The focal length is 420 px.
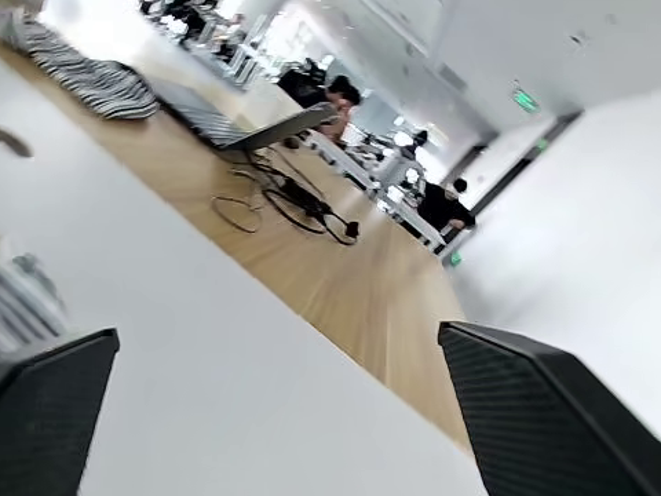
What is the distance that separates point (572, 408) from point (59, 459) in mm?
87

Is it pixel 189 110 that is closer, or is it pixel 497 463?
pixel 497 463

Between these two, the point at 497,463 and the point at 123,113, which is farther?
the point at 123,113

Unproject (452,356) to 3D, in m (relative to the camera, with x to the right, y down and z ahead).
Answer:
(0.028, 0.025, 0.098)

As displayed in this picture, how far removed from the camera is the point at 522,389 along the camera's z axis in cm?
7.2

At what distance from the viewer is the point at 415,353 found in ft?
1.93

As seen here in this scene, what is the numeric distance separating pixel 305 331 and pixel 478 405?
0.35m

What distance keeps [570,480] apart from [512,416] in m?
0.01

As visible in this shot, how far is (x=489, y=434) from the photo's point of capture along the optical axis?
0.270 ft

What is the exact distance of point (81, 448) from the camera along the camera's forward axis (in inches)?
3.12

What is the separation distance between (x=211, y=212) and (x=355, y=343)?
25.5 cm

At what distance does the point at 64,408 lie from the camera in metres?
0.07

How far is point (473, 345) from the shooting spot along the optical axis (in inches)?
3.53

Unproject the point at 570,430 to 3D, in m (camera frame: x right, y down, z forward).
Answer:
(0.035, 0.027, 0.062)

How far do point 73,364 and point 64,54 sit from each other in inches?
26.83

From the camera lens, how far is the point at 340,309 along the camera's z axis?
0.55 metres

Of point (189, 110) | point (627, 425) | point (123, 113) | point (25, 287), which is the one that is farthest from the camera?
point (189, 110)

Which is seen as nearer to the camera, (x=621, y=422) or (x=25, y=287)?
(x=621, y=422)

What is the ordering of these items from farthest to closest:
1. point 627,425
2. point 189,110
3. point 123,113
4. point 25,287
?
point 189,110 → point 123,113 → point 25,287 → point 627,425

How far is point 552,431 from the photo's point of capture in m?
0.07

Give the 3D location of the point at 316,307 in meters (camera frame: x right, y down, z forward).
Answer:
(-0.018, 0.073, 0.503)

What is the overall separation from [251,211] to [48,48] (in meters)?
0.35

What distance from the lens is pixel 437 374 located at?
0.58 m
